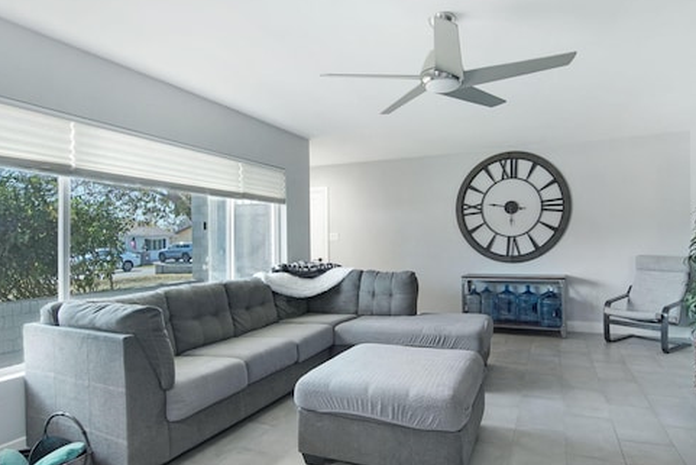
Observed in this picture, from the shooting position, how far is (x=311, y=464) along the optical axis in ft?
7.32

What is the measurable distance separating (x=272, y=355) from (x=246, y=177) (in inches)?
78.1

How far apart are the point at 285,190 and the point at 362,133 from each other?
3.52 feet

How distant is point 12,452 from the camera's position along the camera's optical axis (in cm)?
217

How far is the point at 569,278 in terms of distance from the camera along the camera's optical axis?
5.12m

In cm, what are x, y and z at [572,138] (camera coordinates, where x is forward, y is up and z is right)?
(492, 113, 272)

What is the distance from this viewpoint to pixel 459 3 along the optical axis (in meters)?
2.12

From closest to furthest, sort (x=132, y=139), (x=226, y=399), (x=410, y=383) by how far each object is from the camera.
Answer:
(x=410, y=383) < (x=226, y=399) < (x=132, y=139)

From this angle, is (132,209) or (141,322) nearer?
(141,322)

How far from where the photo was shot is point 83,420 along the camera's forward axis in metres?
2.21

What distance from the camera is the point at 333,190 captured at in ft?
22.1

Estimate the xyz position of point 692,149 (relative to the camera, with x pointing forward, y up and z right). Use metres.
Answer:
(4.46, 0.92, 3.87)

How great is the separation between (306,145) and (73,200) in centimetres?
271

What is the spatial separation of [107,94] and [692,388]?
4.75m

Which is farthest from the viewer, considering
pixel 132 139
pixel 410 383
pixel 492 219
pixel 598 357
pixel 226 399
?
pixel 492 219

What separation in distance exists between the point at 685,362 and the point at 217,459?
13.4 feet

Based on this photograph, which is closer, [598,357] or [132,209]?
[132,209]

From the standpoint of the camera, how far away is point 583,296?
505 cm

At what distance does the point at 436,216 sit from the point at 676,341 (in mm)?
3181

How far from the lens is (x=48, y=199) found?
274 centimetres

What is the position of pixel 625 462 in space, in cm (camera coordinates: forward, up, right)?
(208, -121, 146)

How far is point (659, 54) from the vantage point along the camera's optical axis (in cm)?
261

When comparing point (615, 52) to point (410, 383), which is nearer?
point (410, 383)
